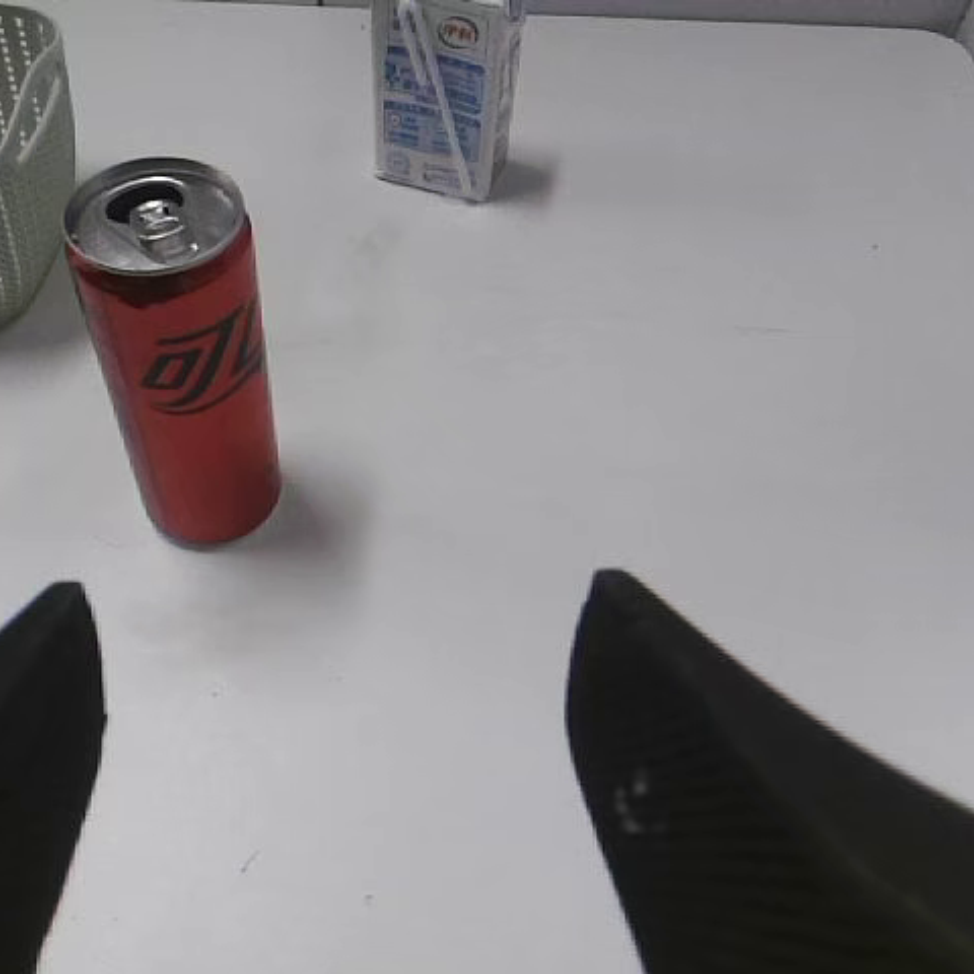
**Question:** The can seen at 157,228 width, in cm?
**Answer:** Approximately 5.1cm.

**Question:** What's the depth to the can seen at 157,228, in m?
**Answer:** Its depth is about 0.287m.

